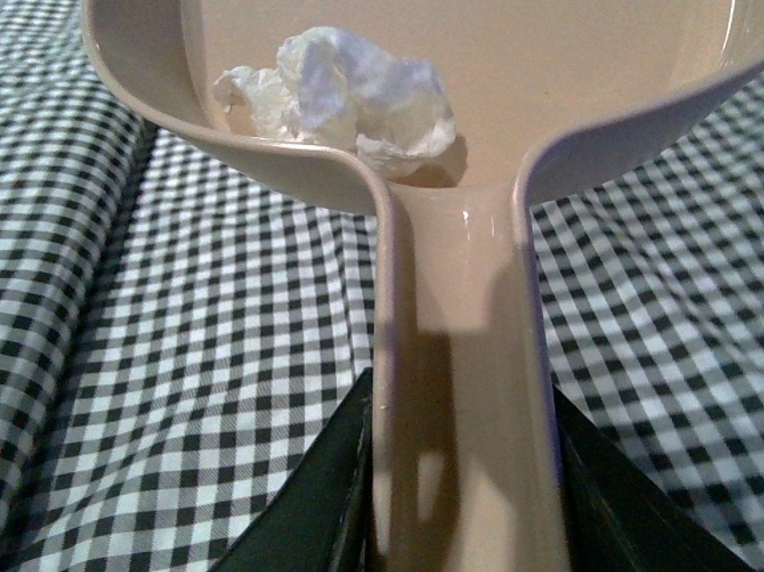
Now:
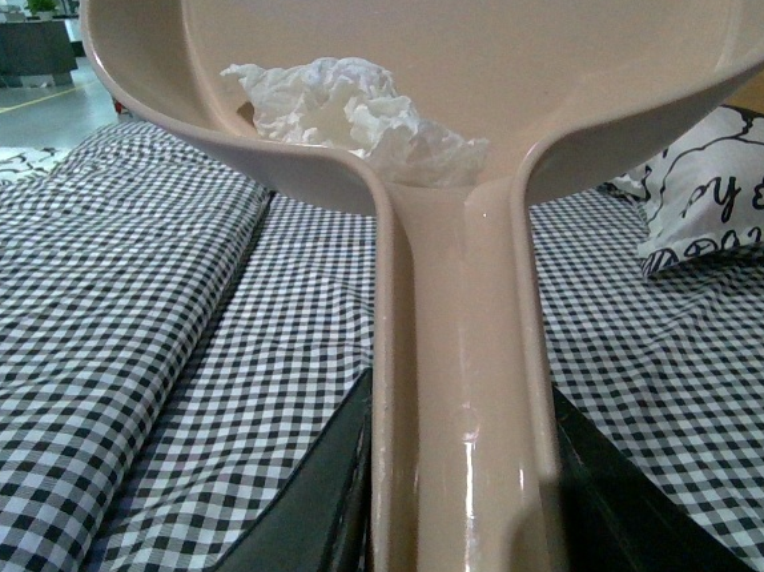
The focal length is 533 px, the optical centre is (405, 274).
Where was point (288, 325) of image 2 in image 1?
[232, 189]
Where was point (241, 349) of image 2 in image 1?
[172, 235]
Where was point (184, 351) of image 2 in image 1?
[85, 257]
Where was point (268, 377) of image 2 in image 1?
[216, 272]
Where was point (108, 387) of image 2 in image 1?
out of view
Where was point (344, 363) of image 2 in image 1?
[320, 235]
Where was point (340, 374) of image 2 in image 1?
[317, 253]
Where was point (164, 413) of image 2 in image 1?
[78, 351]
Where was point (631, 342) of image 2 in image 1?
[715, 146]
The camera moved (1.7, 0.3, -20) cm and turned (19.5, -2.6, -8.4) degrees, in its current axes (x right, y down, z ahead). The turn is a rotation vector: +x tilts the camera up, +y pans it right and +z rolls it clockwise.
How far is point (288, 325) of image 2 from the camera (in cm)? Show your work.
In image 1: (232, 189)
Lens distortion: small
Corrected for the turn = (232, 189) rotated by (-19.5, 2.6, 8.4) degrees = (260, 349)
Disparity in x = 260 - 288 = -28 px
Pixels from centre = 260 - 405 = -145 px
Depth = (focal length * move right - pixels from centre * move ahead) / disparity = (533 * 1.7 - (-145) * (-20)) / (-28) = (906.1 - 2900) / (-28) = -1993.9 / (-28) = 71.2 cm
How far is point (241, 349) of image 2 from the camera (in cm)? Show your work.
In image 1: (172, 235)
Lens distortion: small
Corrected for the turn = (172, 235) rotated by (-19.5, 2.6, 8.4) degrees = (190, 385)
Disparity in x = 190 - 241 = -51 px
Pixels from centre = 190 - 405 = -215 px
Depth = (focal length * move right - pixels from centre * move ahead) / disparity = (533 * 1.7 - (-215) * (-20)) / (-51) = (906.1 - 4300) / (-51) = -3393.9 / (-51) = 66.5 cm
